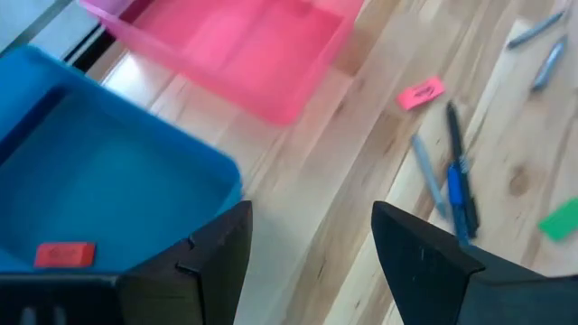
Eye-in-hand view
camera-nearest of pixel 422,245 and pixel 509,117: pixel 422,245
camera-nearest of pixel 119,194 and pixel 400,220: pixel 400,220
camera-nearest of pixel 391,236 and pixel 258,203: pixel 391,236
pixel 269,60 distance to camera (inches): 13.4
Euclidean distance pixel 269,60 to pixel 391,236 (inches): 11.6
Distance (pixel 400,220, pixel 258,203) (inches): 8.4
